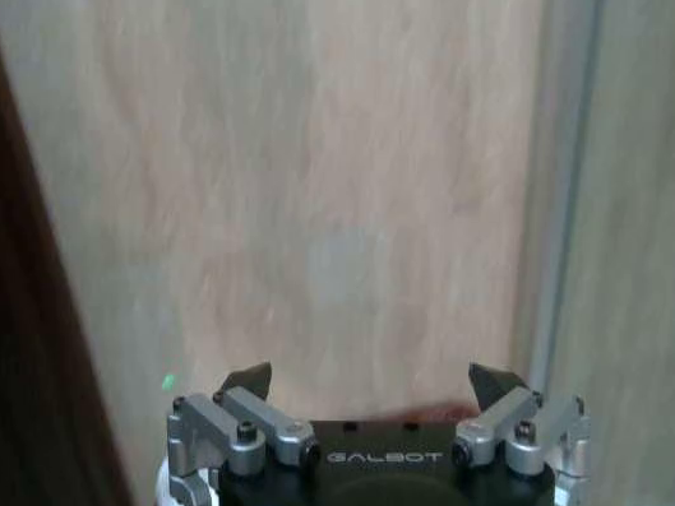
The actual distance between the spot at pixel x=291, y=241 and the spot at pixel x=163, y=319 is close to 16.2 centimetres.
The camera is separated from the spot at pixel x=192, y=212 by 44.7 centimetres.
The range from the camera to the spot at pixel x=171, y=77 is 39.9 centimetres.
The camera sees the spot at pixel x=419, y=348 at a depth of 53.5 centimetres.
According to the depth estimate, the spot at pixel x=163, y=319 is 48.3 centimetres from the camera.
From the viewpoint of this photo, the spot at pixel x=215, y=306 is 48.6 centimetres away.
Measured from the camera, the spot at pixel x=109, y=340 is 48.4 centimetres away.
